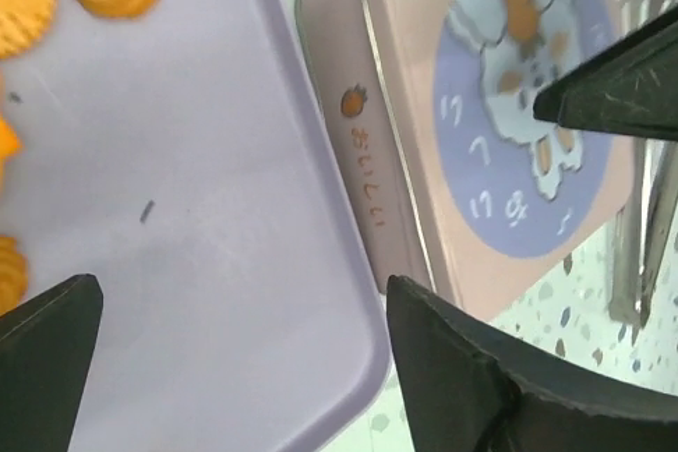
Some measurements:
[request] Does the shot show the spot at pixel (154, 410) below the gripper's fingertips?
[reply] Yep
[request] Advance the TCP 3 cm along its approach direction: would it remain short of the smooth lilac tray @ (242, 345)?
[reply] Yep
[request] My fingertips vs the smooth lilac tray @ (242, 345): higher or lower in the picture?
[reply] Higher
